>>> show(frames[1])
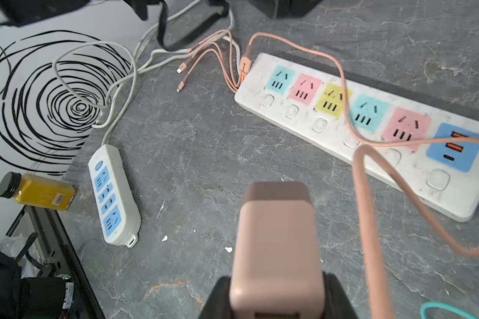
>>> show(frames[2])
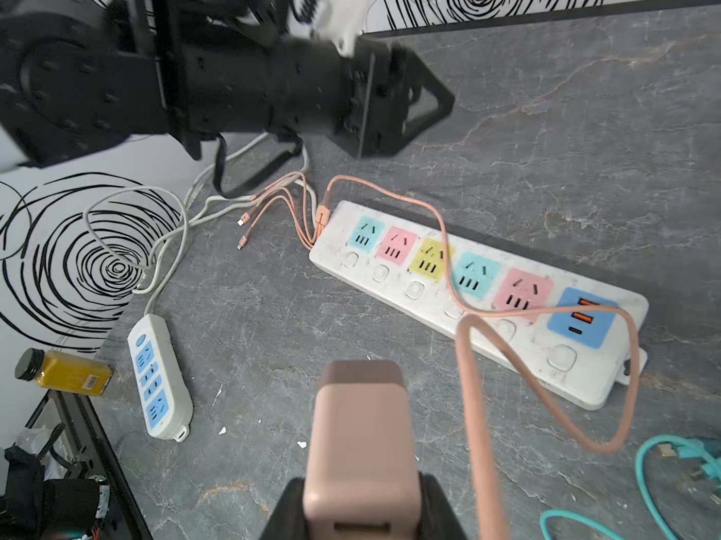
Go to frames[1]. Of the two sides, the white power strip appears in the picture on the left.
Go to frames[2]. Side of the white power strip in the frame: left.
